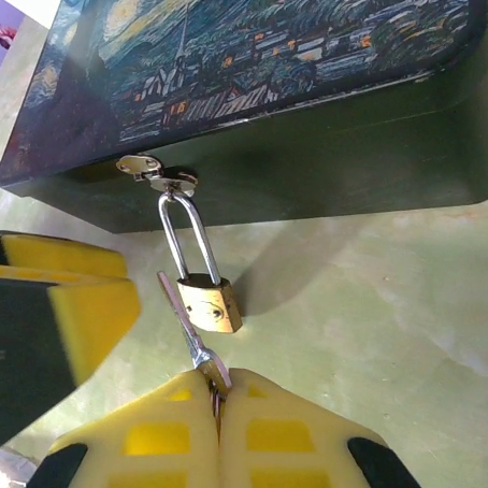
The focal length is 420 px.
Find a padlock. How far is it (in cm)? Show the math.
Pixel: (207, 293)
Edges: (169, 190), (221, 331)
Apparent span = sqrt((221 - 169)**2 + (331 - 190)**2) = 150 px
True span ~ 7.2 cm
Depth = focal length * true span / apparent span = 420 * 7.2 / 150 = 20.2 cm
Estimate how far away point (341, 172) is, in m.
0.153
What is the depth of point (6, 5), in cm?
68.8
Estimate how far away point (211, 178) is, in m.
0.178
